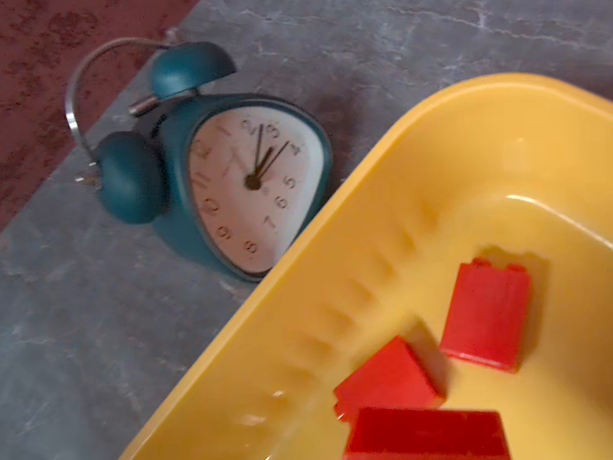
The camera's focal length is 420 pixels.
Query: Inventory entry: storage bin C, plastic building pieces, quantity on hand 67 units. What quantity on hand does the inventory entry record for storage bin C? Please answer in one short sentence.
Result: The recorded quantity on hand is 67 units.
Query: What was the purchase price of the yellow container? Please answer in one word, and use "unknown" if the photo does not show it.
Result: Unknown
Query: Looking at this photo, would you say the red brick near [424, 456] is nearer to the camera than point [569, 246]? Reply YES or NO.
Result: YES
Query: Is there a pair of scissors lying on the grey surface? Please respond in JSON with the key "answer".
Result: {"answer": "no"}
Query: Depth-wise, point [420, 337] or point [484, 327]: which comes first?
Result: point [484, 327]
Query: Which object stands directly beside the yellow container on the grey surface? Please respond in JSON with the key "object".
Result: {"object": "alarm clock"}
